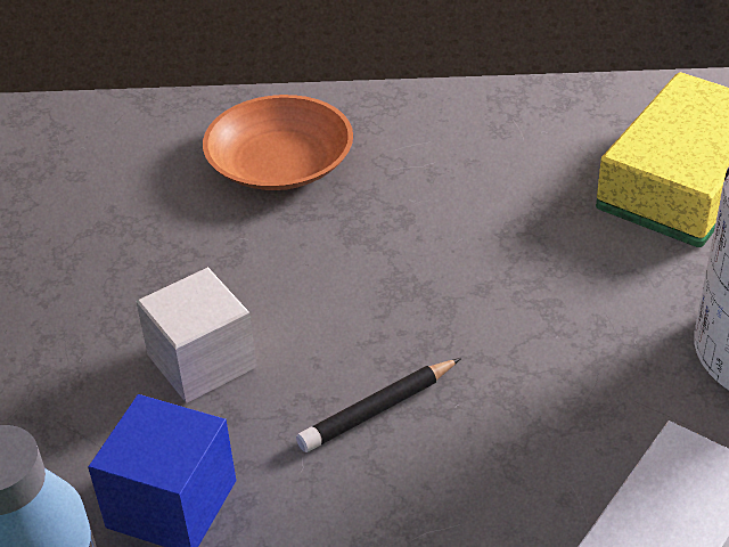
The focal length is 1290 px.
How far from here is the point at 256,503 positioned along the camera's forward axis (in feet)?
1.925

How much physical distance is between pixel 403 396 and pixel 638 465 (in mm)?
122

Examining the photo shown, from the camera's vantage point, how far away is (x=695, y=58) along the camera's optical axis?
196.3 cm

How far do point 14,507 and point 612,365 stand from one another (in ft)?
1.033

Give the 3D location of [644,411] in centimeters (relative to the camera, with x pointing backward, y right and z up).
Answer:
(-61.8, 13.5, -6.7)

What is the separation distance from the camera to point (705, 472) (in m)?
0.553

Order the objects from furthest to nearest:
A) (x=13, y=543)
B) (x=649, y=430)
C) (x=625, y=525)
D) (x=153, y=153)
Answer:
(x=153, y=153), (x=649, y=430), (x=625, y=525), (x=13, y=543)

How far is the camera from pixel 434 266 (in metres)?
0.699

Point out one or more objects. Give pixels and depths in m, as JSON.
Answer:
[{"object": "block", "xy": [197, 334], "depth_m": 0.610}, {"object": "bowl", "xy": [278, 141], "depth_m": 0.780}, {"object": "pen", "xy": [371, 406], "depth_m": 0.615}]

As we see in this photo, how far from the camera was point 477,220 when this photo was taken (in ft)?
2.381

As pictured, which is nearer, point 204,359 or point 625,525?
point 625,525

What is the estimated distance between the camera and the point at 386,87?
0.825 m

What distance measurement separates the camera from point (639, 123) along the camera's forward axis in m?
0.725

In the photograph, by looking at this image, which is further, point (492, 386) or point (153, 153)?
point (153, 153)

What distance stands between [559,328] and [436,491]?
0.122m

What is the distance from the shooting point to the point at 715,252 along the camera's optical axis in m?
0.593

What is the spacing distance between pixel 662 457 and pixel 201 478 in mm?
200

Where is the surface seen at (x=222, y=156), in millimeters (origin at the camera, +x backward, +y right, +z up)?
(-764, -84, 69)
